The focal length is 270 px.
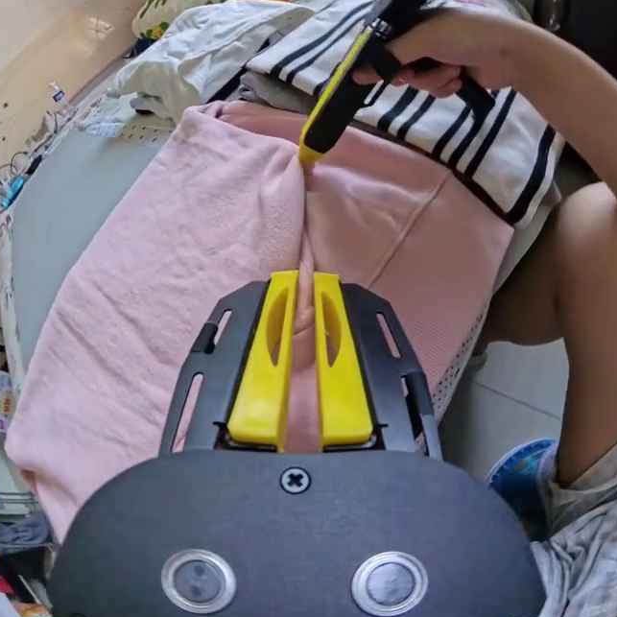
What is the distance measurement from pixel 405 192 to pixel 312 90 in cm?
18.2

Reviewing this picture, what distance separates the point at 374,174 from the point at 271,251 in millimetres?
135

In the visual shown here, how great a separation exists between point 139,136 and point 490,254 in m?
0.721

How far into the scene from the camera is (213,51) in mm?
347

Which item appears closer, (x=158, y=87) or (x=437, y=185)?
(x=437, y=185)

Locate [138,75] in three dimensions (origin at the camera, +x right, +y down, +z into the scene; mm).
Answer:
(-400, -522, 387)

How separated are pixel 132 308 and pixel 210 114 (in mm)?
307

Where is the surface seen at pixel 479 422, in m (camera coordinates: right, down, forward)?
(0.468, 0.330, 0.633)

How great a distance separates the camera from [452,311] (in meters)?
0.194

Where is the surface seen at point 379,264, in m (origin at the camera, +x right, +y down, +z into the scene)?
(0.059, -0.035, 0.214)

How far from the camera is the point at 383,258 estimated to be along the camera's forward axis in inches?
8.45

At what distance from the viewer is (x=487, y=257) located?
0.655ft

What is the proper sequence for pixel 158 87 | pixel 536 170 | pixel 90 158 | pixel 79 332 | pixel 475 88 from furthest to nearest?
pixel 90 158 > pixel 158 87 > pixel 79 332 > pixel 536 170 > pixel 475 88

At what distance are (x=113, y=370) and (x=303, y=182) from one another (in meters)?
0.268

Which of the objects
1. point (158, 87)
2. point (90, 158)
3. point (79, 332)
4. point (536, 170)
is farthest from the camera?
point (90, 158)

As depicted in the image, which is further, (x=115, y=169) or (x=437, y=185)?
(x=115, y=169)

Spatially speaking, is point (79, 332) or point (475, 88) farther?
point (79, 332)

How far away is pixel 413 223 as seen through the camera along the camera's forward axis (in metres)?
0.217

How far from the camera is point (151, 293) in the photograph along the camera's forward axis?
9.59 inches

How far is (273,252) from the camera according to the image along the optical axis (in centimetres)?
22.0

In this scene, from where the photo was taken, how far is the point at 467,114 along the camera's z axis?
8.21 inches

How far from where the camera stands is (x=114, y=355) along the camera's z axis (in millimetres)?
234

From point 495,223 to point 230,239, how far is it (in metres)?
0.249
